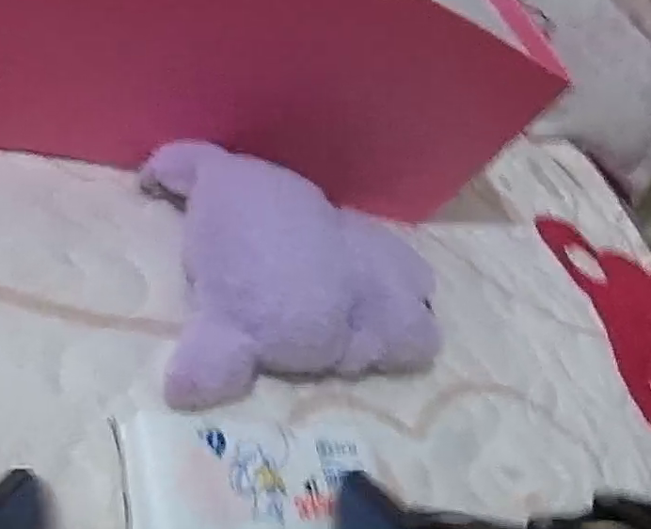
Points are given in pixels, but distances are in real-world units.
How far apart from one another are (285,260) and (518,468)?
0.137 meters

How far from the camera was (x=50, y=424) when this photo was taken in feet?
0.540

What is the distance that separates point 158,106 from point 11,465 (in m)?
0.129

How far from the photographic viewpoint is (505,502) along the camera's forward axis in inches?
10.04

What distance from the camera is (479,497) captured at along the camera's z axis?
248 mm

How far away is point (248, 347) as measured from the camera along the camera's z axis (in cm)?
20.5

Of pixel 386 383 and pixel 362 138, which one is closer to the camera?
pixel 386 383

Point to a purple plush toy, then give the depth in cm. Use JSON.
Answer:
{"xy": [298, 294], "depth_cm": 21.3}

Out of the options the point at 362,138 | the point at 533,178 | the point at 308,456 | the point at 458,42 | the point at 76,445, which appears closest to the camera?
the point at 76,445

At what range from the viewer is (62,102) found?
0.691 feet

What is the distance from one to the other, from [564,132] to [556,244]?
0.159 metres

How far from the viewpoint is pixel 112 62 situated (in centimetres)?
20.4

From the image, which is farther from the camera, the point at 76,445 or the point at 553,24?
the point at 553,24

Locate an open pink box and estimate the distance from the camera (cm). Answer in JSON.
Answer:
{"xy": [158, 22], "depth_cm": 19.7}

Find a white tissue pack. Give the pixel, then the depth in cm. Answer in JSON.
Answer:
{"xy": [233, 502], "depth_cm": 16.4}

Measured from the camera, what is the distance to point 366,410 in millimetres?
240

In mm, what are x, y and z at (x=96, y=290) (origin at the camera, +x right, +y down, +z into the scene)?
(-68, 7, 202)

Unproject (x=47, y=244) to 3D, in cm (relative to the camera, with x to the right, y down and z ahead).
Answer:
(-8.4, -0.7, 20.1)

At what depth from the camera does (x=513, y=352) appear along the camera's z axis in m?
0.324

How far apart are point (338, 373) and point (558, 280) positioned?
0.700 ft
